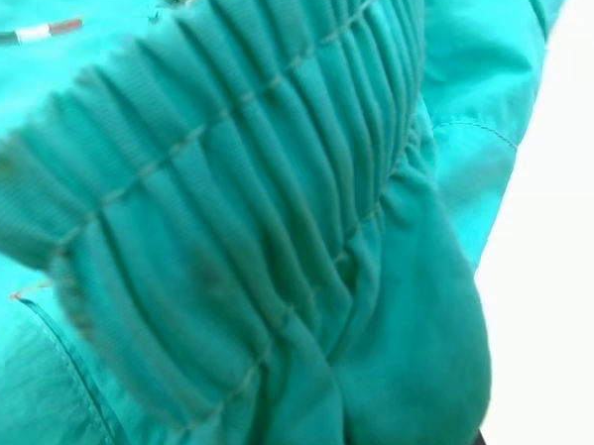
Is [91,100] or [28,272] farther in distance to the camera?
[28,272]

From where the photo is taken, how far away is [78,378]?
0.086 m

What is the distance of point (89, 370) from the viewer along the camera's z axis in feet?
0.285

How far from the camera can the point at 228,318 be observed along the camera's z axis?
87 millimetres

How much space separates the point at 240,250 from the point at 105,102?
41mm

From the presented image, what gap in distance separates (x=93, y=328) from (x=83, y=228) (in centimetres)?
2.0

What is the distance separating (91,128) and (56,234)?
0.022 metres

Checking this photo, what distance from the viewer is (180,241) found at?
82mm

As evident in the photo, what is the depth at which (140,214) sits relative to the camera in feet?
0.264

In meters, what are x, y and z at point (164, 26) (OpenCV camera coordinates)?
(-0.027, -0.040, 0.078)

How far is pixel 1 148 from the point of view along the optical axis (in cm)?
6.6

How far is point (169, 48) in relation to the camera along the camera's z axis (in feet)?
0.263

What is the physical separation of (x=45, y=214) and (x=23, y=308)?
0.096 ft

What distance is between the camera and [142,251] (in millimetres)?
79

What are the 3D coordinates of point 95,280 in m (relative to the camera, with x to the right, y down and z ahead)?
(-0.040, 0.012, 0.077)

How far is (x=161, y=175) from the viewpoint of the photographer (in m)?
0.084

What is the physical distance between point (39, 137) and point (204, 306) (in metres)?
0.046

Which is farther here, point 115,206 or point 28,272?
point 28,272

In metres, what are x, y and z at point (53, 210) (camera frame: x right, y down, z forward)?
(-0.047, -0.002, 0.074)

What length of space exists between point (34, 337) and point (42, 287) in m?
0.012
